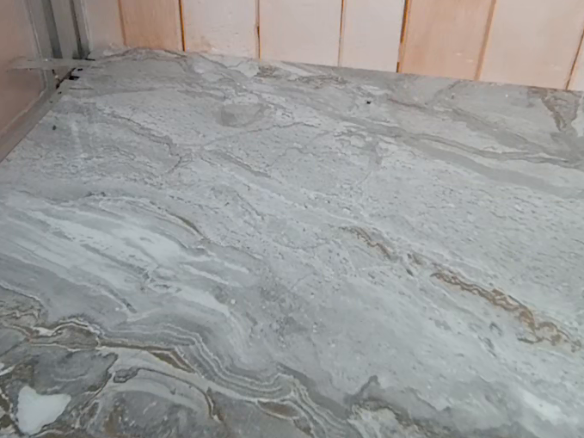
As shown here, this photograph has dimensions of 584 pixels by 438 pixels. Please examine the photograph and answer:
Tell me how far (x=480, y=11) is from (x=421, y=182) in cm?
17.5

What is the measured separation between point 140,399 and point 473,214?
197 mm

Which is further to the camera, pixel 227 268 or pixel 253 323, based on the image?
pixel 227 268

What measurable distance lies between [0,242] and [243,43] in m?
0.261

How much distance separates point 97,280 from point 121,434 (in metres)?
0.080

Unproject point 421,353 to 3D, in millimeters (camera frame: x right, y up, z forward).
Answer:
(57, -54, 259)

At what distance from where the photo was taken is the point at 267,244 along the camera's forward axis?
12.01 inches

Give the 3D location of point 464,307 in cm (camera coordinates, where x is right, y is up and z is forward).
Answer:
(8.2, -3.8, 27.8)

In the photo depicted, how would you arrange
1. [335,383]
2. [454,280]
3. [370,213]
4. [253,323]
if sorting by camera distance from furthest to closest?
[370,213] > [454,280] > [253,323] > [335,383]

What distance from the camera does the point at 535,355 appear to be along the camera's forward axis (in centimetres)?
25.9

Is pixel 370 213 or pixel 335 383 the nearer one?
pixel 335 383

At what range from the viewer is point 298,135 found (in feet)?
1.248

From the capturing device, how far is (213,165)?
353 millimetres

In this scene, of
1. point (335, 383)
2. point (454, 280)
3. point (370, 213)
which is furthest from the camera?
point (370, 213)

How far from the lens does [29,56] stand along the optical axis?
47.3 centimetres

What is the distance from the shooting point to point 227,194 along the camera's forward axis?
0.336 metres

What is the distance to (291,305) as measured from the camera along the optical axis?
27.6 centimetres

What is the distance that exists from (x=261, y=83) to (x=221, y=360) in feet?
0.753

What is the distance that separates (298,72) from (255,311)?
22.6cm

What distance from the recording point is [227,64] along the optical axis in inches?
17.76

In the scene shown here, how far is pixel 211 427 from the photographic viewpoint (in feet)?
0.763

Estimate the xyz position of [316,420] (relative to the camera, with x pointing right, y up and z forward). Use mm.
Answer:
(10, -73, 236)
